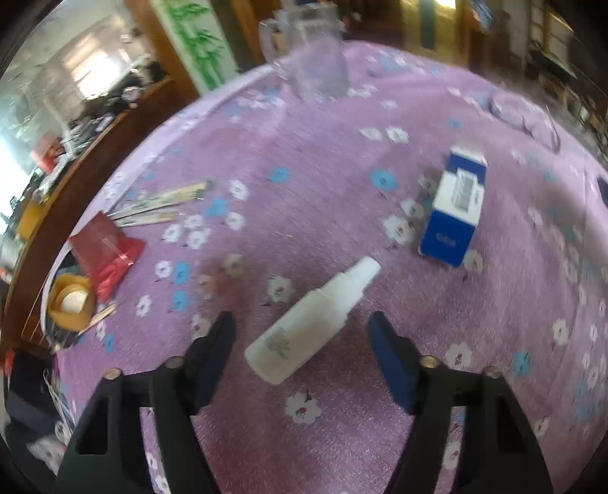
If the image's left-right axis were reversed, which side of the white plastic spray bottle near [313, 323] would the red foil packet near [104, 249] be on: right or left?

right

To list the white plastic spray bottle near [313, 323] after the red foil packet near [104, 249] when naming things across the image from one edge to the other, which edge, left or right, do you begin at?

left

